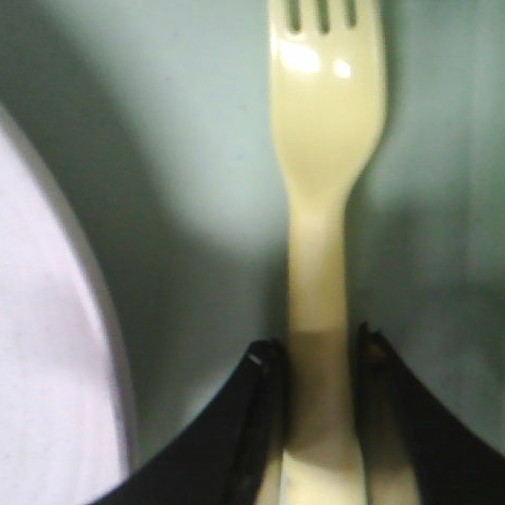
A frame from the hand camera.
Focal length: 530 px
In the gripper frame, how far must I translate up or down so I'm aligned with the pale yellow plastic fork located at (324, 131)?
2.1 in up.
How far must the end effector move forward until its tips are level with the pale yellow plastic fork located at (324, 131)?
0.3 in.
